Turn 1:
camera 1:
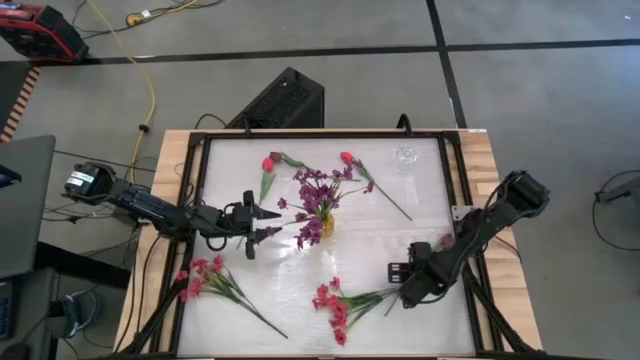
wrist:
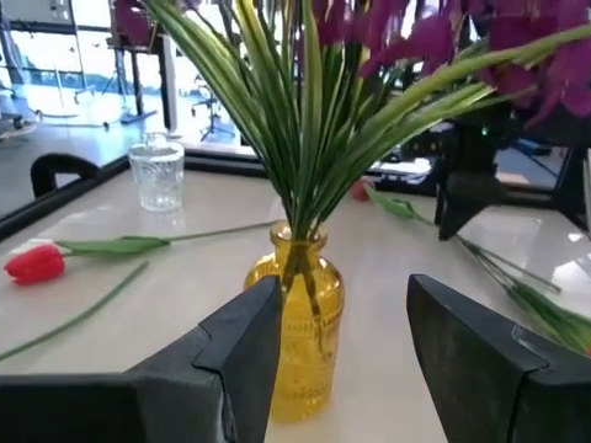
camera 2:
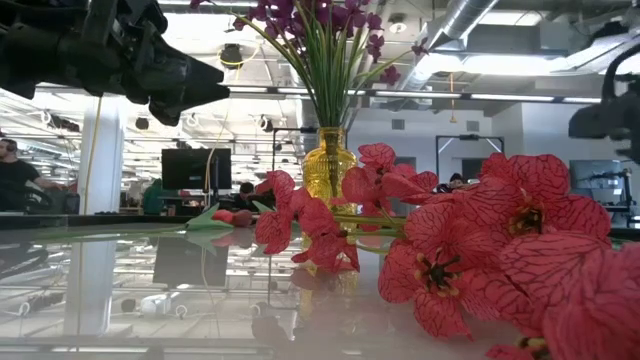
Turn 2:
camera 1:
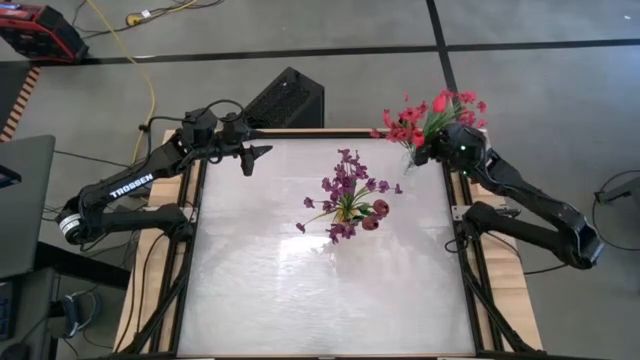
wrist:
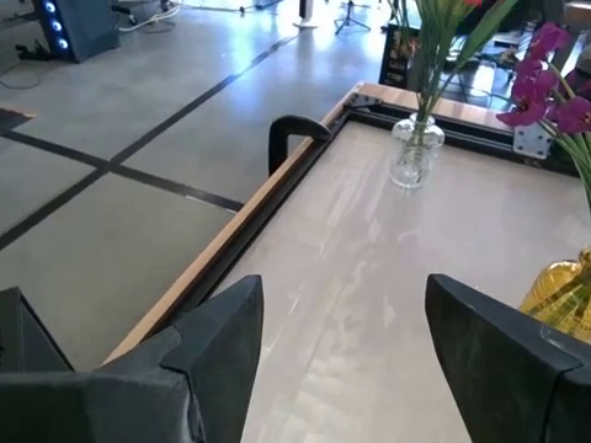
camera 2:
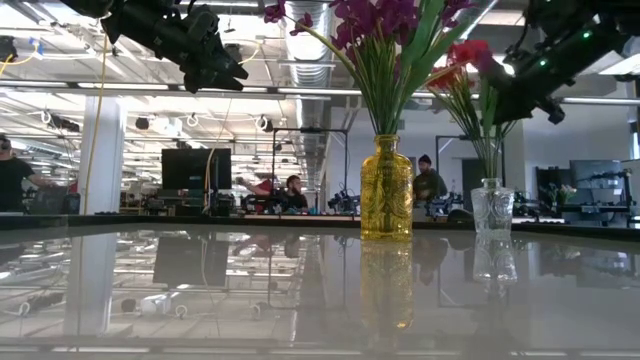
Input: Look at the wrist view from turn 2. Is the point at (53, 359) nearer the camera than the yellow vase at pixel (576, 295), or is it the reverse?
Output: The yellow vase at pixel (576, 295).
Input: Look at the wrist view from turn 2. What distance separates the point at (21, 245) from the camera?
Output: Around 5.4 ft.
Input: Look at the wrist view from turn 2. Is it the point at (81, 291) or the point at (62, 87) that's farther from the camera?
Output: The point at (62, 87).
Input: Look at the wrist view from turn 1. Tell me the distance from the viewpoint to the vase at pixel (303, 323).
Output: Its depth is about 0.7 ft.
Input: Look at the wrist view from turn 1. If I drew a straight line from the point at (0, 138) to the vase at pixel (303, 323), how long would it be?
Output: approx 14.8 ft
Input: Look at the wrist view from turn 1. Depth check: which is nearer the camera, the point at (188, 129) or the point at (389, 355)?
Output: That would be the point at (389, 355).
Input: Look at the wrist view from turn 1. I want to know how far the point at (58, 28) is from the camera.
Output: That's 14.0 ft.
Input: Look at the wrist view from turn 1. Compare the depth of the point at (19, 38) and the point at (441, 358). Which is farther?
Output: It's the point at (19, 38).
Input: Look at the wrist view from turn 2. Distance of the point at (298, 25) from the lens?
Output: I'd estimate 13.5 ft.
